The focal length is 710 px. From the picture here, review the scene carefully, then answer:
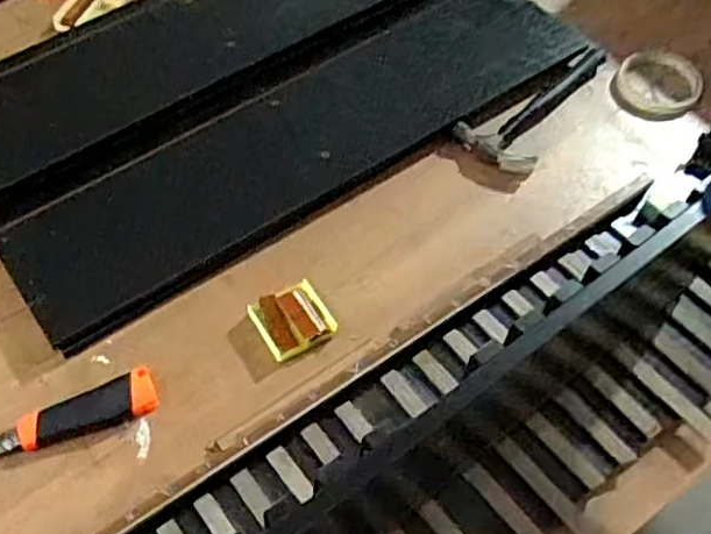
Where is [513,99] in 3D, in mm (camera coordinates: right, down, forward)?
(173, -187, 876)

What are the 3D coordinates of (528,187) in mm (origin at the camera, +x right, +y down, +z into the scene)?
(181, -82, 825)

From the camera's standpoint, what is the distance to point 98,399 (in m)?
0.623

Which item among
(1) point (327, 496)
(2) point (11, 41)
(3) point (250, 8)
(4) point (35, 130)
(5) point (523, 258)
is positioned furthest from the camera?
(3) point (250, 8)

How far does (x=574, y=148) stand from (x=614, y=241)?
138 millimetres

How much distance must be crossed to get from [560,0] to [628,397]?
23.67 inches

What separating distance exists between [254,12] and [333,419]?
0.630 metres

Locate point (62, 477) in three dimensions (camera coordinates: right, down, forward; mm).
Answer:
(-255, 184, 572)

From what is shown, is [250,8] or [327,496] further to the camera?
[250,8]

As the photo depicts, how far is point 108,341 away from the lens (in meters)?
0.655

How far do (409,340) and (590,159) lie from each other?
0.340 m

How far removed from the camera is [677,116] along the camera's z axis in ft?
2.955

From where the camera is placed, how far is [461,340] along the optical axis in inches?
26.98

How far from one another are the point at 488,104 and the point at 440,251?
0.205 metres

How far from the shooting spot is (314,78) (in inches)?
33.17

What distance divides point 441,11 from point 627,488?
625mm

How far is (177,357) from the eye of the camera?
0.662 meters

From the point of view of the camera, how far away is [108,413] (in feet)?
2.036

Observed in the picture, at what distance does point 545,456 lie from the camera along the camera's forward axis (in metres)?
0.625

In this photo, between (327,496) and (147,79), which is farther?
(147,79)

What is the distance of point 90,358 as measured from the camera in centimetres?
64.2

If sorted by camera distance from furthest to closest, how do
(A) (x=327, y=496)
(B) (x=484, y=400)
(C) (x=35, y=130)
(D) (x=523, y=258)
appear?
1. (C) (x=35, y=130)
2. (D) (x=523, y=258)
3. (B) (x=484, y=400)
4. (A) (x=327, y=496)

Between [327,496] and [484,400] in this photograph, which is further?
[484,400]
